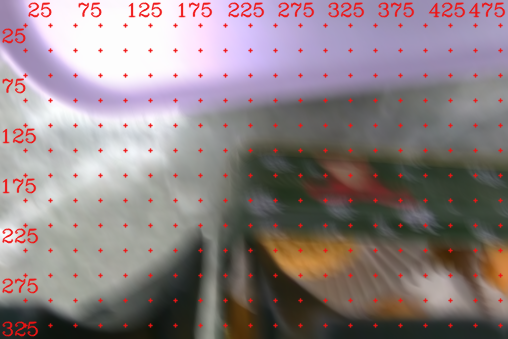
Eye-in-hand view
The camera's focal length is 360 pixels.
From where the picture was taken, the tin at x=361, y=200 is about eleven centimetres away.
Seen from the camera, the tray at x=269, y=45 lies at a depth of twelve centimetres.
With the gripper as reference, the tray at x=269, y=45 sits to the right.
